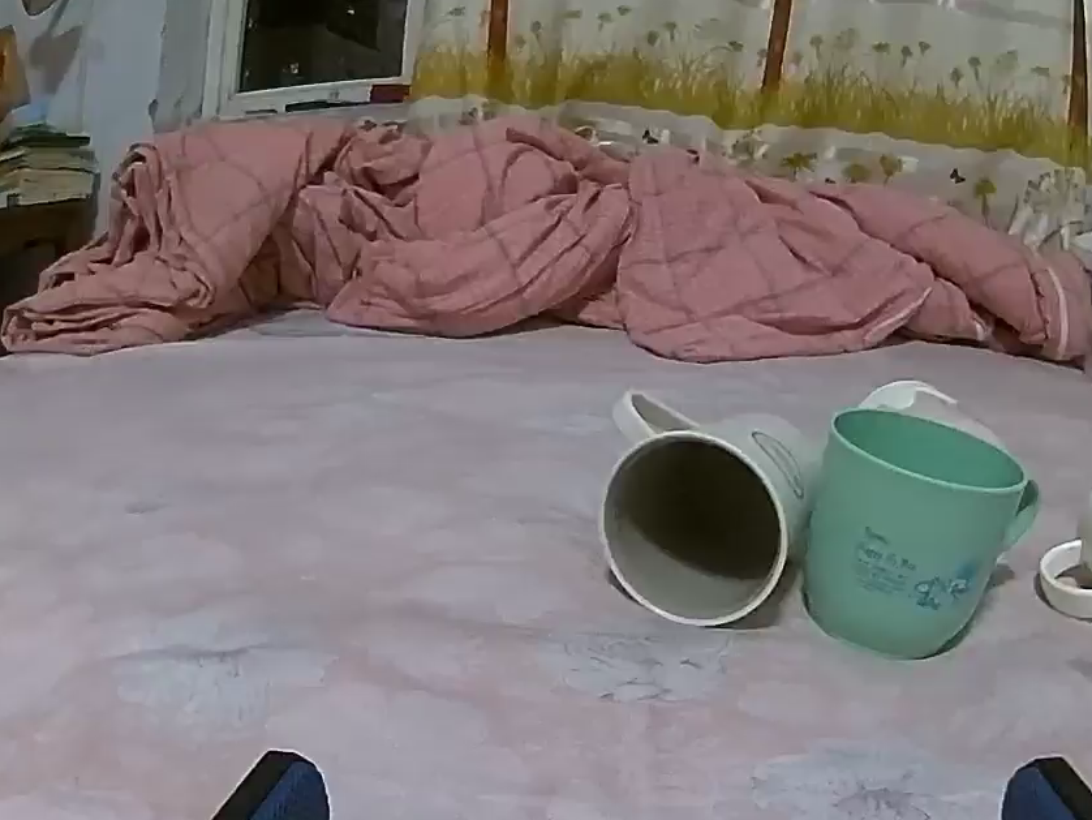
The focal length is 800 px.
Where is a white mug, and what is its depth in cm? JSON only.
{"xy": [703, 518], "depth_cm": 39.4}
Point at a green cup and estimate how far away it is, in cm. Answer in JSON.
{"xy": [920, 506], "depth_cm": 29.6}
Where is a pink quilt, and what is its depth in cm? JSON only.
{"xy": [501, 223], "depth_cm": 92.7}
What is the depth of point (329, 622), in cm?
29.4
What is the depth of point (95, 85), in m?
1.153
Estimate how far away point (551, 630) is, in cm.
30.8
